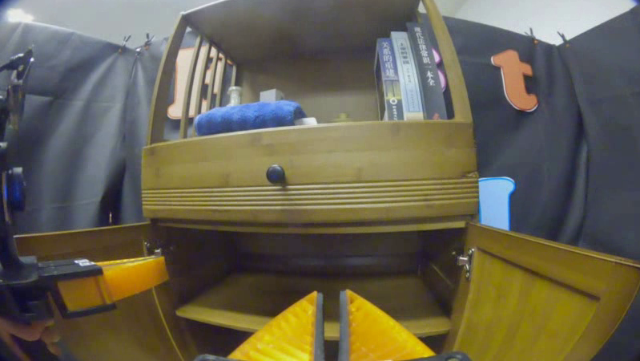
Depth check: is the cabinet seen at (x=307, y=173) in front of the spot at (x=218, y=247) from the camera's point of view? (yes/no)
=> yes
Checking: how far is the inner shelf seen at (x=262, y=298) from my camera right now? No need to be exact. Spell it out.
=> five hundred six millimetres
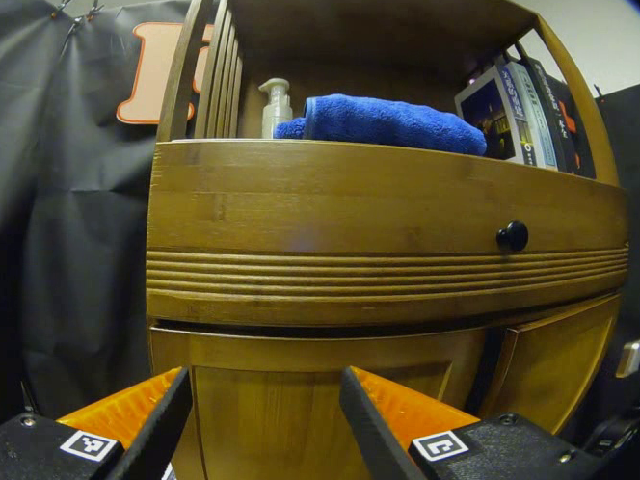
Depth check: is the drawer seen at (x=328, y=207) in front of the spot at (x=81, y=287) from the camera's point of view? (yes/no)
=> yes
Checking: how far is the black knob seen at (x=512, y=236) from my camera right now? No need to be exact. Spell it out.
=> one hundred ninety-nine millimetres
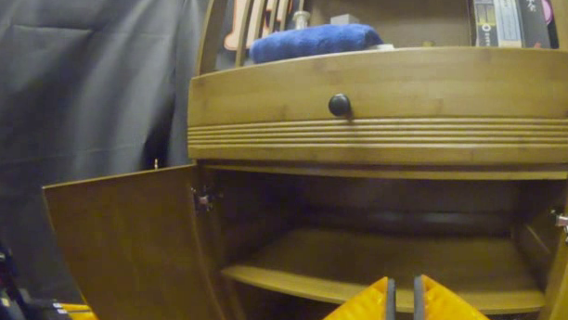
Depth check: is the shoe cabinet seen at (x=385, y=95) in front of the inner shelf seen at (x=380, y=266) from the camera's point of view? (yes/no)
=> yes
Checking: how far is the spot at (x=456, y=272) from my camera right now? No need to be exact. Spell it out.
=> four hundred eight millimetres
